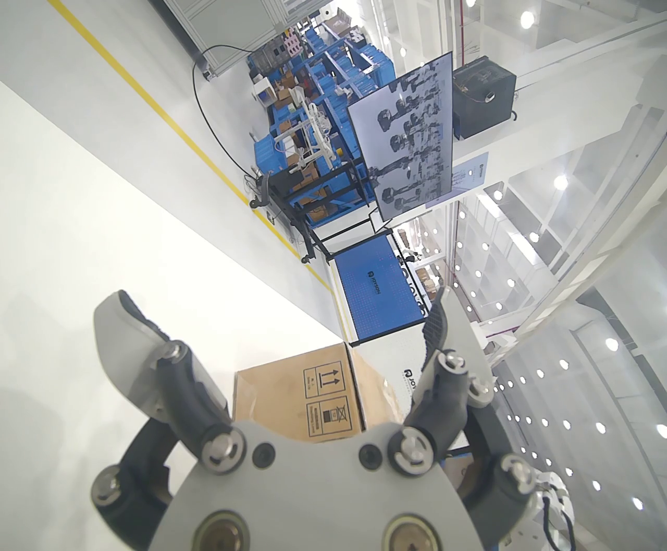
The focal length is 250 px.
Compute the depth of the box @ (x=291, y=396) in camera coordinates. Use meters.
0.28 metres.
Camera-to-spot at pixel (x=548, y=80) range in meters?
2.91 metres.
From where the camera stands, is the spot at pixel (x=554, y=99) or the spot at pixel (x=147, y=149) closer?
The spot at pixel (x=147, y=149).
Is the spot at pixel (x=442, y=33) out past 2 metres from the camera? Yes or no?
Yes.
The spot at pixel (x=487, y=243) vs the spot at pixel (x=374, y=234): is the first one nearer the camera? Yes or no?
No.
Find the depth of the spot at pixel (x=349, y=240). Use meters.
3.90 metres.
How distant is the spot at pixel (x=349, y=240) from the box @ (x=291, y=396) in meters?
3.73 metres.
